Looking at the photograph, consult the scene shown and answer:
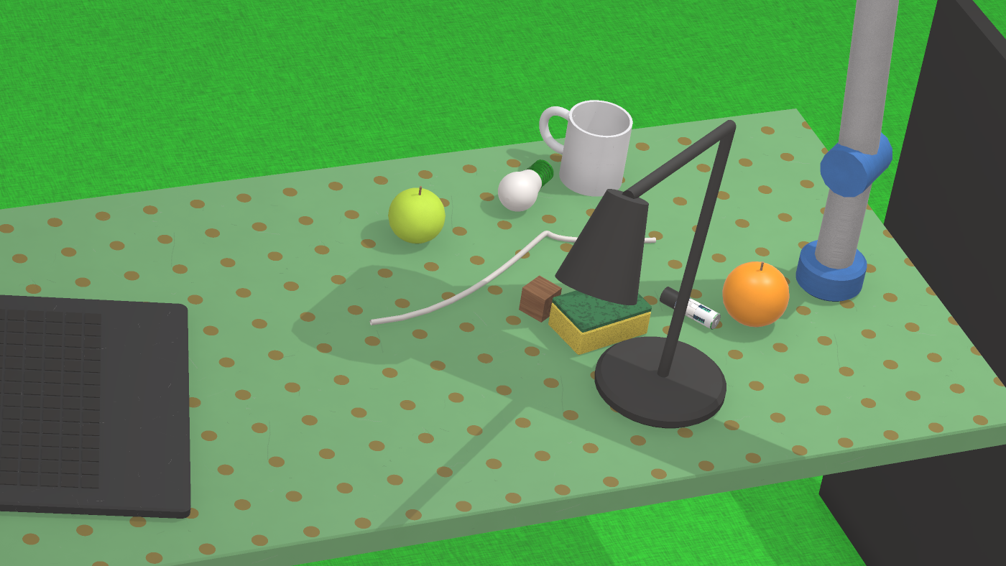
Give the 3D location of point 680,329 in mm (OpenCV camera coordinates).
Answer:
(177, 46, 3500)

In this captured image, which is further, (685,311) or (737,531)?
(737,531)

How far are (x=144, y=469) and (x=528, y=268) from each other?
0.539m

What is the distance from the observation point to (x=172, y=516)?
129.31 inches

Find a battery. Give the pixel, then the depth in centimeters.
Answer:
(692, 309), 362.3 centimeters

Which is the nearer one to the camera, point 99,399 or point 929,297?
point 99,399

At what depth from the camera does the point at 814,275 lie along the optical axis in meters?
3.673

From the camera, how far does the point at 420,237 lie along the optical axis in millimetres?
3651

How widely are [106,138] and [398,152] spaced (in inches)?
15.95

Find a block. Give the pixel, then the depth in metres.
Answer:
(538, 298), 3.584 metres

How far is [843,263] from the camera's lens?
3.674 m

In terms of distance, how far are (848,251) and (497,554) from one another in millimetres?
778

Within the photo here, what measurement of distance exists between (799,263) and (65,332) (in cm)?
78.3

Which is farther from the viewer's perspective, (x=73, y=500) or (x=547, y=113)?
(x=547, y=113)

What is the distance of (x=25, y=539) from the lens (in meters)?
3.240

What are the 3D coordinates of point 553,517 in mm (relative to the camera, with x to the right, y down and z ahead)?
(49, 227, 3394)

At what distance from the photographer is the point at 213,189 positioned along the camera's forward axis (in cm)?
370.7

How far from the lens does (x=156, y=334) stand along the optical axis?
3483 millimetres

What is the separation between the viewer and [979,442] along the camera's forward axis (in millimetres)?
3563
